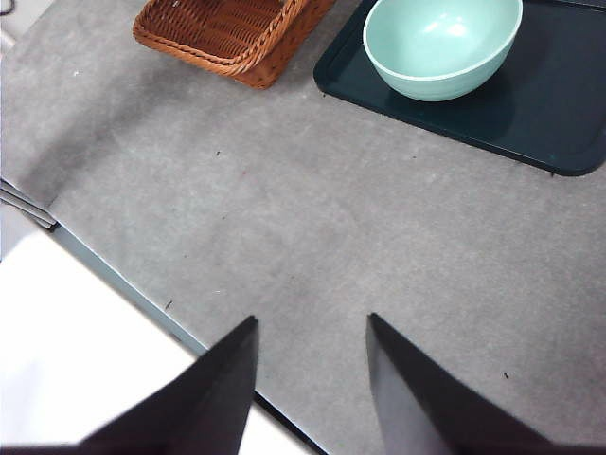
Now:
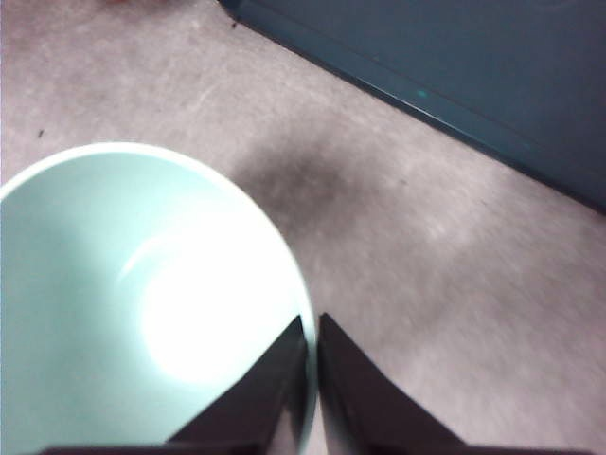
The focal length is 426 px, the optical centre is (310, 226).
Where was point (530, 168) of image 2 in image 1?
[477, 142]
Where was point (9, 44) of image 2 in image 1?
[202, 112]
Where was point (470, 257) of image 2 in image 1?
[449, 188]
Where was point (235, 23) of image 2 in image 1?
[324, 94]
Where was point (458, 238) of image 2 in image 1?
[443, 180]
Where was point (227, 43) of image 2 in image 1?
[321, 103]
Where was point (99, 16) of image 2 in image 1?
[253, 97]
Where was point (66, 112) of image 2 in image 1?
[233, 141]
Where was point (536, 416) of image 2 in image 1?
[488, 261]
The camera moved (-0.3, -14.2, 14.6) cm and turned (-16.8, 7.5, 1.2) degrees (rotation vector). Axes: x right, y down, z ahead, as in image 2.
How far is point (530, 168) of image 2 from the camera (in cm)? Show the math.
Same point in image 1: (477, 142)
Lens distortion: small
Corrected for the turn = (477, 142) rotated by (16.8, -7.5, -1.2) degrees = (426, 4)
Parallax in y = 4 - 168 = -164 px
Pixels from centre = 4 - 226 = -222 px
Depth = (focal length · move down - pixels from centre · move ahead) / parallax = (426 · (-14.2) - (-222) · 14.6) / (-164) = (-6049.2 - (-3241.2)) / (-164) = -2808 / (-164) = 17.1 cm
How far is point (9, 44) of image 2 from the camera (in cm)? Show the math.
Same point in image 1: (202, 112)
Lens distortion: small
Corrected for the turn = (202, 112) rotated by (16.8, -7.5, -1.2) degrees = (115, -44)
Parallax in x = 115 - 9 = 106 px
Pixels from centre = 115 - 310 = -195 px
Depth = (focal length · move right - pixels from centre · move ahead) / parallax = (426 · (-0.3) - (-195) · 14.6) / 106 = (-127.8 - (-2847)) / 106 = 2719.2 / 106 = 25.7 cm
